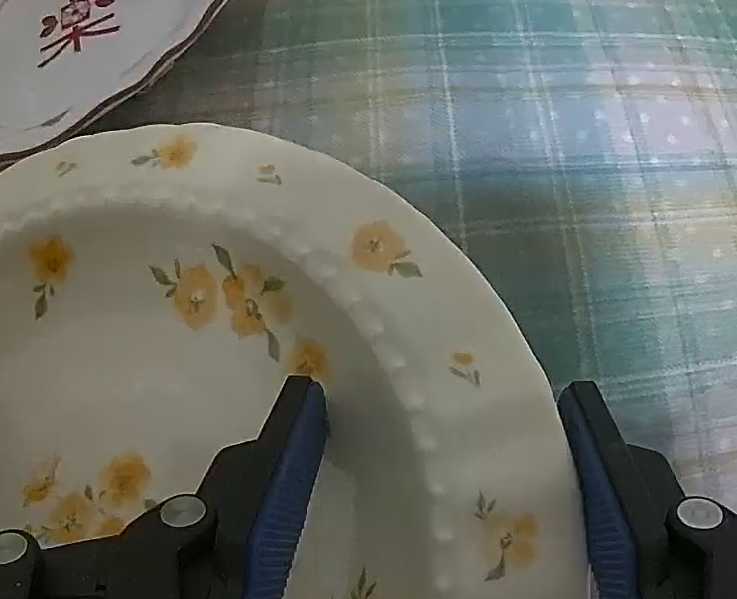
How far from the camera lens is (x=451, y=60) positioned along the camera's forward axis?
20.1cm

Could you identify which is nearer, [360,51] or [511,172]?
[511,172]

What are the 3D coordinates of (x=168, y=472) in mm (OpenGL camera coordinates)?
(-50, -43, -141)

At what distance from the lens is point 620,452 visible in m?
0.09

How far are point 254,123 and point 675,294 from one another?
14.7 cm

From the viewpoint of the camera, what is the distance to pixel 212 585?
2.90 inches

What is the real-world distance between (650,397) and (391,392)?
0.287ft

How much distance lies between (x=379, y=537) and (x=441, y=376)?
1.34 inches

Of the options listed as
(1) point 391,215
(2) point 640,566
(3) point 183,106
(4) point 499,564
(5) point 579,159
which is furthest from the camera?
(3) point 183,106

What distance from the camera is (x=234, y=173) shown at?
13.8 cm

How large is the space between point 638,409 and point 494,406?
2.89 inches

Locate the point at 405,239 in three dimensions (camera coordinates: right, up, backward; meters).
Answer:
(0.007, 0.012, -0.123)

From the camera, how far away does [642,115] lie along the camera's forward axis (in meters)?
0.19

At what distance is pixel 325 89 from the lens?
0.659 ft

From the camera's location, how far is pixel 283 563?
88 mm

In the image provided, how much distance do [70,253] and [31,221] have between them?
0.01 meters

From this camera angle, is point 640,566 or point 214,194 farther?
point 214,194

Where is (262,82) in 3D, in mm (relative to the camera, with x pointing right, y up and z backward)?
(-39, 76, -205)

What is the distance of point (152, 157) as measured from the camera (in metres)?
0.14

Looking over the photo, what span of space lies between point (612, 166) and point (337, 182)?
99 millimetres

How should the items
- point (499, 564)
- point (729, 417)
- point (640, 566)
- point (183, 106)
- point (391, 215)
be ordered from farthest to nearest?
point (183, 106) > point (729, 417) > point (391, 215) > point (499, 564) > point (640, 566)

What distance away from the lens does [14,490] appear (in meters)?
0.14

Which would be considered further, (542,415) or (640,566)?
(542,415)
